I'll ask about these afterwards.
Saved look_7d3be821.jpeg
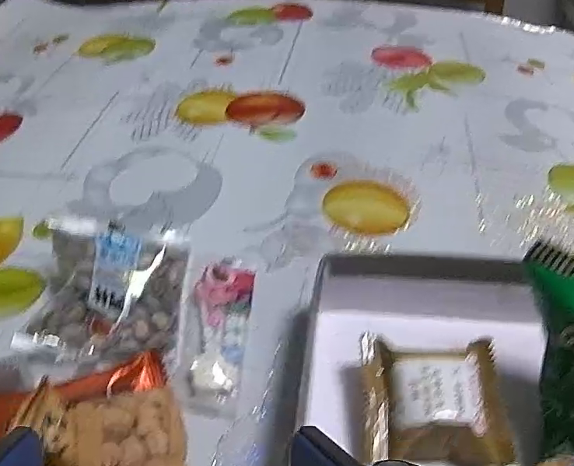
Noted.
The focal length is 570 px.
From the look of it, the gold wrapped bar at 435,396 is 22.3 cm from the camera.
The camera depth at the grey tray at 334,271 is 27.9 cm.
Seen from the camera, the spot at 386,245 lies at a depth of 33.8 cm.
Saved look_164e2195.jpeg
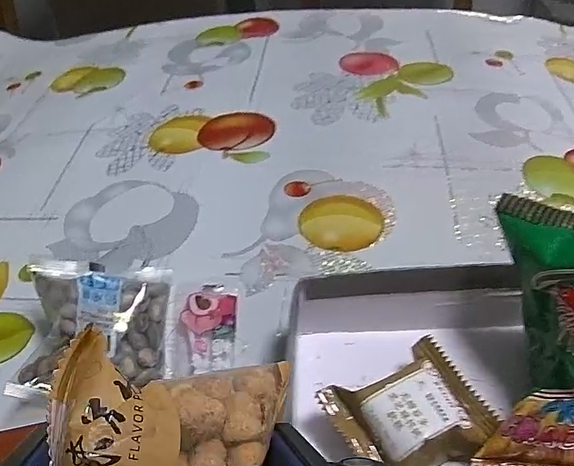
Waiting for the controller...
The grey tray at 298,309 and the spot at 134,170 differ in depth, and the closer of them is the grey tray at 298,309.
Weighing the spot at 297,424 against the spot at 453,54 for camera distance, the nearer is the spot at 297,424.
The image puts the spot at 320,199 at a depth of 38.8 cm.
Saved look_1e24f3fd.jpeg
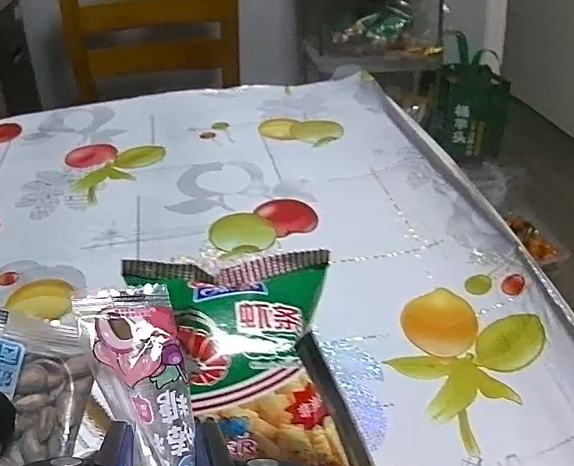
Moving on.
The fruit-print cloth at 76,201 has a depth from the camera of 50.6 cm.
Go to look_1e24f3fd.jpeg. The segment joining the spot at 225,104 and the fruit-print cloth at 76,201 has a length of 24.6 cm.
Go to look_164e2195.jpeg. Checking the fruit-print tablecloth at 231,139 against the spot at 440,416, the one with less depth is the spot at 440,416.
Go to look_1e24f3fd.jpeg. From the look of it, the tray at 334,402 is 27.8 cm from the camera.
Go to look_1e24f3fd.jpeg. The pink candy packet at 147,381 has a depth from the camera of 15.8 cm.
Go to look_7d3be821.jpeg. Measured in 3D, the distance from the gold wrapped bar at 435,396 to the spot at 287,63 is 37.4 cm.
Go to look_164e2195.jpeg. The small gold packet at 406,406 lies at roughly 22.9 cm from the camera.
